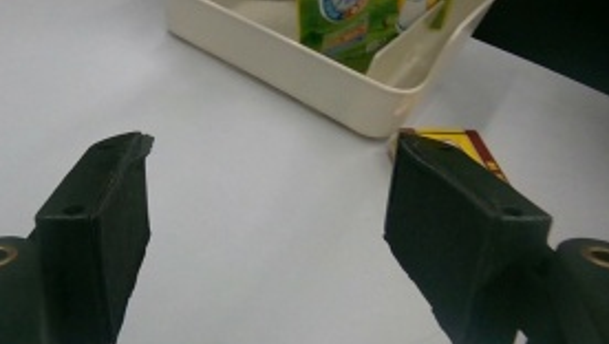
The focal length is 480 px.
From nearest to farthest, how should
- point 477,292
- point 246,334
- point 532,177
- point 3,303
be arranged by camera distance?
1. point 3,303
2. point 477,292
3. point 246,334
4. point 532,177

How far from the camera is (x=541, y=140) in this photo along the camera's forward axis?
0.411m

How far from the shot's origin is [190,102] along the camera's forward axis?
0.346 meters

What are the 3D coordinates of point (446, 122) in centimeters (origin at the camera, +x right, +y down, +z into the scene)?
(11.0, -3.9, 39.8)

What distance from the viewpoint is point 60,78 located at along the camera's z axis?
0.333m

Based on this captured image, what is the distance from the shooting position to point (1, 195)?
0.251 metres

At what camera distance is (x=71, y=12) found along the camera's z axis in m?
0.395

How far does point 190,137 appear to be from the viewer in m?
0.320

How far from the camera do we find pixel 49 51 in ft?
1.155

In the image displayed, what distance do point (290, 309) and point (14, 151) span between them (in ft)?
0.634

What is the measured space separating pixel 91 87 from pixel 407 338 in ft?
0.875

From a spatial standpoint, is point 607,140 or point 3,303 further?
point 607,140

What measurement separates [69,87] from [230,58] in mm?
124

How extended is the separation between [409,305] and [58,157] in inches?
8.83

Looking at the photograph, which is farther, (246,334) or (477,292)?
(246,334)

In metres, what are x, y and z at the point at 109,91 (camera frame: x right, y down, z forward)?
(-0.142, -0.059, 0.335)

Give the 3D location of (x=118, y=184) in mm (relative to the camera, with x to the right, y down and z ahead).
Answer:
(-34, 2, 83)

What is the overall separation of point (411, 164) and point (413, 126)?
11.50 inches

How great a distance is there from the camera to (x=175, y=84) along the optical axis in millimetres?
357

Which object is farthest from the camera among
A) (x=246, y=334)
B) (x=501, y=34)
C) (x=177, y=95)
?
(x=501, y=34)

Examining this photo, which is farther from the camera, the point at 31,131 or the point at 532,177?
the point at 532,177

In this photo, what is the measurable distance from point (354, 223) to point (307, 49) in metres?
0.122

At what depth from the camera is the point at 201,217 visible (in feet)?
0.904
